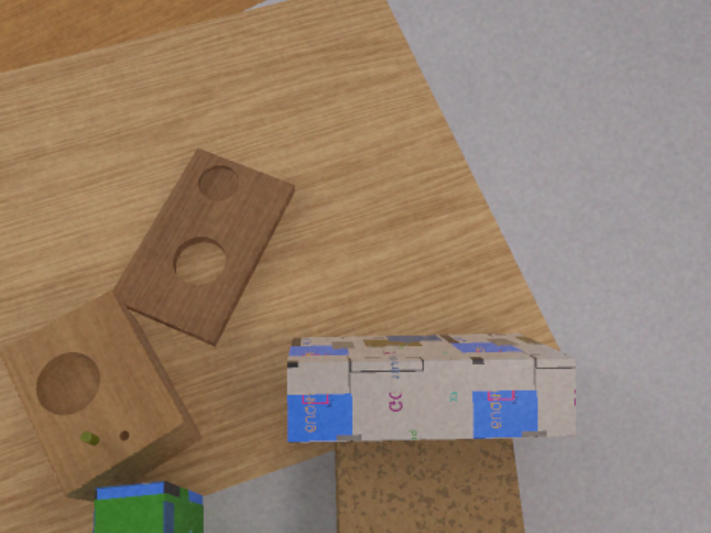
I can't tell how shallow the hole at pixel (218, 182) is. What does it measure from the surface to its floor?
4 millimetres
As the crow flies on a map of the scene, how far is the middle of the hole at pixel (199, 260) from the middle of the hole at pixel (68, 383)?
100 millimetres
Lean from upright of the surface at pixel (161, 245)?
90°
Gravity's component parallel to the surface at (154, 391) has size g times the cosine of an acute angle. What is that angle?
89°
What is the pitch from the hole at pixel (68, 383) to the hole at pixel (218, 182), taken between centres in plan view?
153 millimetres
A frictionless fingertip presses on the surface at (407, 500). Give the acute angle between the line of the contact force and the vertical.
0°
